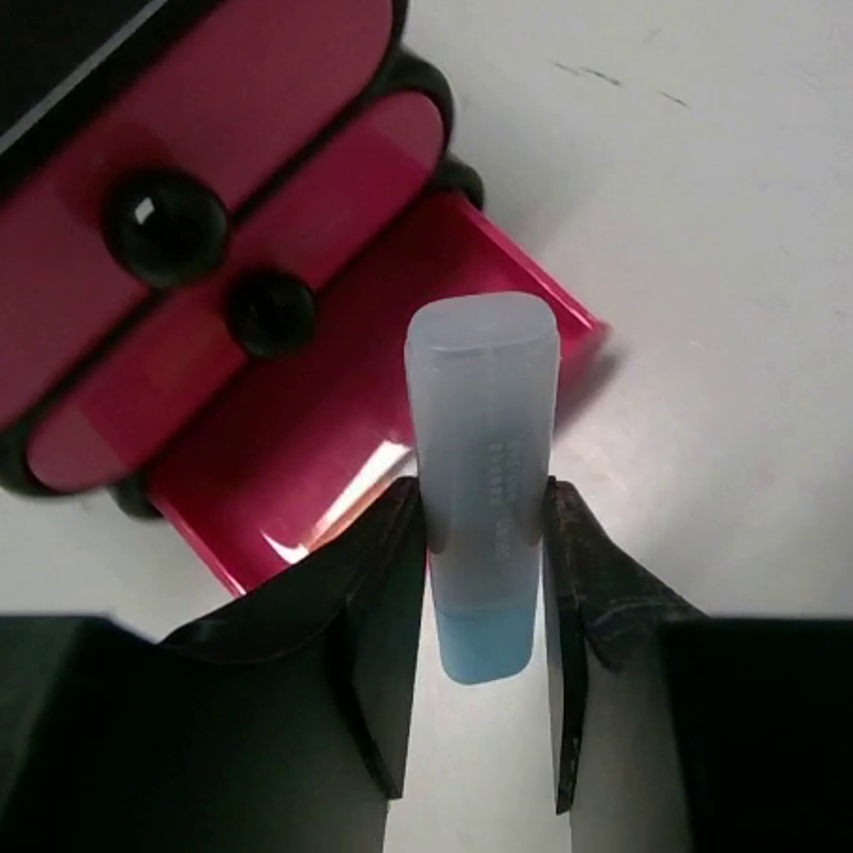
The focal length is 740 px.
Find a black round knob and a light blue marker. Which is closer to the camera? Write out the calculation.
Black round knob: at (164, 220), depth ~ 18.1 cm
Light blue marker: at (481, 352), depth ~ 11.9 cm
Depths: 11.9 < 18.1
Closer: light blue marker
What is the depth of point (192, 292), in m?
0.222
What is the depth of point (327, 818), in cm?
7.5
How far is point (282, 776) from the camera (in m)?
0.061
